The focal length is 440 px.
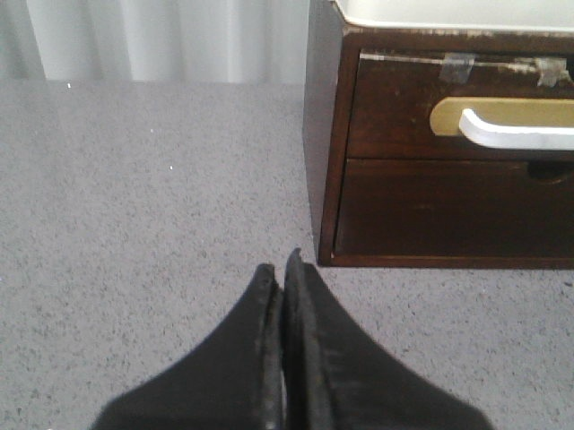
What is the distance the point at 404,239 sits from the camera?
375 millimetres

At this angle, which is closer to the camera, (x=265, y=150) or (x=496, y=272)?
(x=496, y=272)

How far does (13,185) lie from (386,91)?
420 mm

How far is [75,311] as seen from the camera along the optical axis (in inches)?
13.74

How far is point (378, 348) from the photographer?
7.3 centimetres

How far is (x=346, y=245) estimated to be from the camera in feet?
1.241

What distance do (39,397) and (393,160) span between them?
292 mm

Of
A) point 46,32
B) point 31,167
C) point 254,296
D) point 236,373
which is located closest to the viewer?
point 236,373

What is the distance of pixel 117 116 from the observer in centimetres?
64.0

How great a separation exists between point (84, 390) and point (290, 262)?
247mm

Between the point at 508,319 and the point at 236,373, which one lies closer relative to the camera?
the point at 236,373

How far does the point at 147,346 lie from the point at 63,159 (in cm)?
31.2

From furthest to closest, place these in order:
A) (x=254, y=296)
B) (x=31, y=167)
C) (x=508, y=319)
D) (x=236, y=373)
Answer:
(x=31, y=167) > (x=508, y=319) > (x=254, y=296) > (x=236, y=373)

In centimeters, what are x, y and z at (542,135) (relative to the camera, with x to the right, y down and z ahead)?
(16.2, -3.8, 28.2)

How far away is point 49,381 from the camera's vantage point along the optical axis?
301mm

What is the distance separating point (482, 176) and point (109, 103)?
0.552 meters

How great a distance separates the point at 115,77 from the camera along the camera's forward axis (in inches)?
29.16

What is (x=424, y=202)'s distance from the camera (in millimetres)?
352

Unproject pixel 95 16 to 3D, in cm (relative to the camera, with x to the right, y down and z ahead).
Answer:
(-29.4, -27.3, 67.8)

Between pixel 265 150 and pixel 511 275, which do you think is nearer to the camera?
pixel 511 275

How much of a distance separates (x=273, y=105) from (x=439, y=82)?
0.411 meters

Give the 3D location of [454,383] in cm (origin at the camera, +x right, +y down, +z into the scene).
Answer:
(11.5, 13.1, 30.7)

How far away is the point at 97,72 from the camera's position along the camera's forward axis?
734mm
